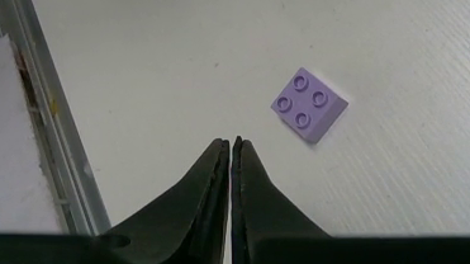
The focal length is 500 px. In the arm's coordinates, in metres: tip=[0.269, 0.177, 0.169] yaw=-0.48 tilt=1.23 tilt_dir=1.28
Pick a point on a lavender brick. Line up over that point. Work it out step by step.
Lavender brick: at (307, 104)
Going straight down, the gripper lands at: (367, 198)
Offset right in the image ≈ -0.028 m
Offset up in the image ≈ 0.053 m
Image right, in the arm's axes = (cos(yaw), sin(yaw)) = (cos(-0.48), sin(-0.48)) = (0.887, -0.462)
Image up, in the arm's axes = (-sin(yaw), cos(yaw)) = (0.462, 0.887)
Move = offset right × image right + offset up × image up = -0.028 × (0.887, -0.462) + 0.053 × (0.462, 0.887) = (0.000, 0.060) m
Goal = tip + move = (0.269, 0.177) + (0.000, 0.060) = (0.269, 0.237) m
Length of the move = √(0.000² + 0.060²) = 0.060 m
Lined up before moving (within 0.02 m)? 0.060 ≥ 0.02, so no
